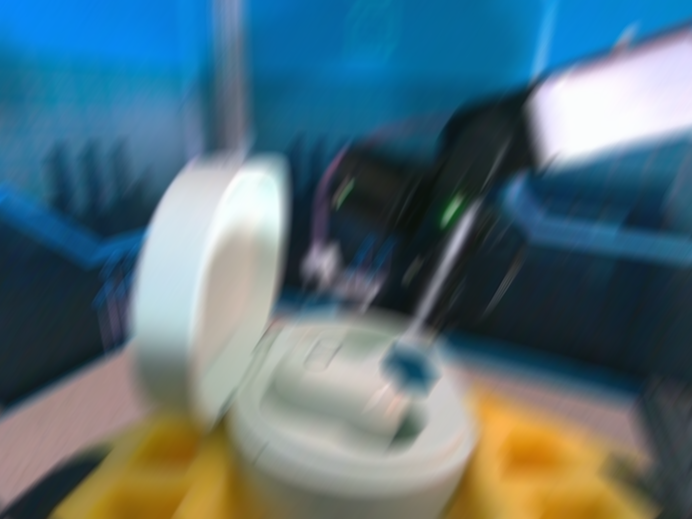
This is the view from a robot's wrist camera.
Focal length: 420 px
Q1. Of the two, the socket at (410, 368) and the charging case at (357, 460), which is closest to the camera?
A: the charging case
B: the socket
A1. A: the charging case

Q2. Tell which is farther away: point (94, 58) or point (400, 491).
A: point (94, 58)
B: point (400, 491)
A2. A: point (94, 58)

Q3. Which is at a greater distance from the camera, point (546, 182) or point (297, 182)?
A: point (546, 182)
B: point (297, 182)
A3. B: point (297, 182)

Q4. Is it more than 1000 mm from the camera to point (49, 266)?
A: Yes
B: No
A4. B: No

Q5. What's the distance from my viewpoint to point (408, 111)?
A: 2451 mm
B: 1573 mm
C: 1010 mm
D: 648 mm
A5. D: 648 mm

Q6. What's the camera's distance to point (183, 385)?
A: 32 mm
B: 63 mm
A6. B: 63 mm

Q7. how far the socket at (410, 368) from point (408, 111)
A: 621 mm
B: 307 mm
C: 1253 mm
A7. A: 621 mm

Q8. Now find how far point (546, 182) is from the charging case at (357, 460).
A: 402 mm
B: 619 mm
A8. B: 619 mm

